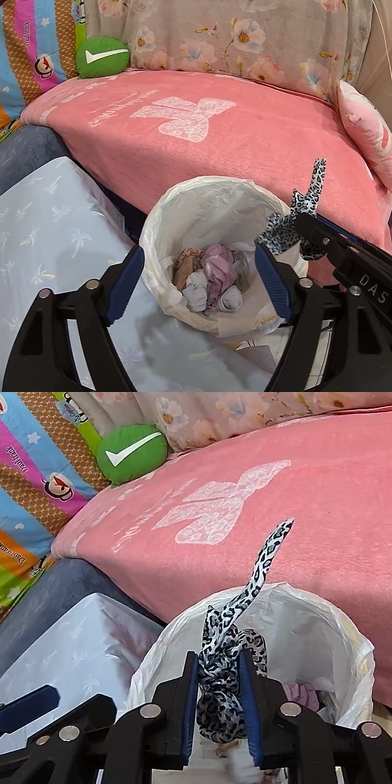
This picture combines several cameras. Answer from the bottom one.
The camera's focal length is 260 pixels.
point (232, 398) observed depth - 75.1 cm.
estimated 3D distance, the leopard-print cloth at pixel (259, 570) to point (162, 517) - 46.6 cm.
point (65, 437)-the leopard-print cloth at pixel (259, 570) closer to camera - The leopard-print cloth at pixel (259, 570).
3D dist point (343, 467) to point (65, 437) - 118.2 cm.
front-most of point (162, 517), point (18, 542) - Point (162, 517).
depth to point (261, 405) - 72.1 cm.
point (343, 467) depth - 35.0 cm.
